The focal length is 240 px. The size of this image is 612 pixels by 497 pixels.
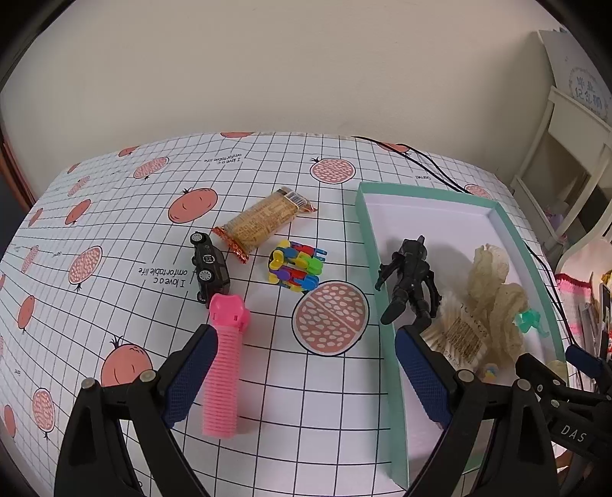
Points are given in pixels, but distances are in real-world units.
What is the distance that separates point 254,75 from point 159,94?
9.12 inches

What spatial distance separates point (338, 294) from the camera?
0.203 metres

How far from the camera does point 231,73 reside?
0.324 m

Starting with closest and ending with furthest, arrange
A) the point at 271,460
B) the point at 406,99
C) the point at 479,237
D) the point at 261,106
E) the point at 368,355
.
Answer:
the point at 271,460 < the point at 368,355 < the point at 479,237 < the point at 406,99 < the point at 261,106

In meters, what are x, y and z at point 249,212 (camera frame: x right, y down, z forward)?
(-0.055, -0.050, 0.226)

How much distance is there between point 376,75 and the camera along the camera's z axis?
309 mm

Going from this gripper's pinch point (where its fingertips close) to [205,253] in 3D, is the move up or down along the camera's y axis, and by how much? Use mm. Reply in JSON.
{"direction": "up", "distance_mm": 43}

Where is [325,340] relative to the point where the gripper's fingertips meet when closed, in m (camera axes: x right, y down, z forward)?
(0.017, 0.027, 0.049)

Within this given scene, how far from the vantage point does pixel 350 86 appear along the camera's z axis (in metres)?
0.337

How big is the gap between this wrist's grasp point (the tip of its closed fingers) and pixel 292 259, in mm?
64

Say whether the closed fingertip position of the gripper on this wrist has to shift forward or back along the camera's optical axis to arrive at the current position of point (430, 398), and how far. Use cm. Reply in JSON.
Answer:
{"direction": "back", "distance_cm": 6.2}

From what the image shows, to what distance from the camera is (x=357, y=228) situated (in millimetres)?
249

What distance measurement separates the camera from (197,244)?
193 millimetres

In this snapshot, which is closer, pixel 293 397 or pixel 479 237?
pixel 293 397

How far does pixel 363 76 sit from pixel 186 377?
47.5cm

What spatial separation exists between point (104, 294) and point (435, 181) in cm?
48.1

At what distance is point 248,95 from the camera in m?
0.365

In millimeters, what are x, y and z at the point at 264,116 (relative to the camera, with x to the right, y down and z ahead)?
(-81, -297, 403)

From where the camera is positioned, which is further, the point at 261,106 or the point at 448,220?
the point at 261,106

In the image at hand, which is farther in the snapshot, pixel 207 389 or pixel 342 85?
pixel 342 85

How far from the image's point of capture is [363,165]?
32.6 cm

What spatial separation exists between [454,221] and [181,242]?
334mm

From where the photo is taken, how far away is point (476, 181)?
13.11 inches

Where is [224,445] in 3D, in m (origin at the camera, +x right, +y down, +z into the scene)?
(-0.059, 0.135, 0.127)

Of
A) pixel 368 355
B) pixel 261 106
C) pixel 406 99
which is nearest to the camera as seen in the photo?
pixel 368 355

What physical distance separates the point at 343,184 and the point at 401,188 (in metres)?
0.078

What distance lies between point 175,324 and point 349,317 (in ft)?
0.500
